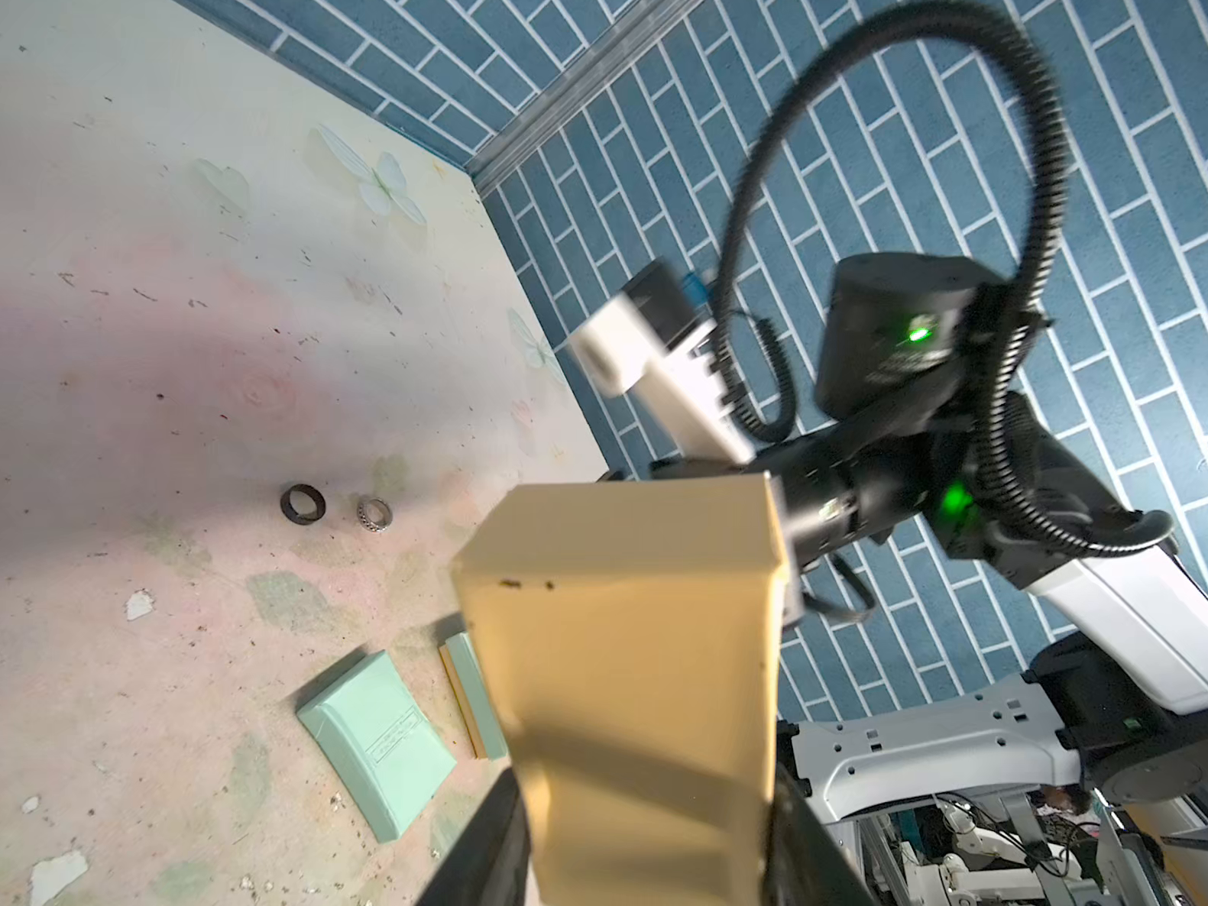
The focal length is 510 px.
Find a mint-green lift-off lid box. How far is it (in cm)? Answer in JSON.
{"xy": [376, 736], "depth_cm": 27.8}
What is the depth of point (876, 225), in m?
0.618
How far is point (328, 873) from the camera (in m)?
0.248
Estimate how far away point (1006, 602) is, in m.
0.628
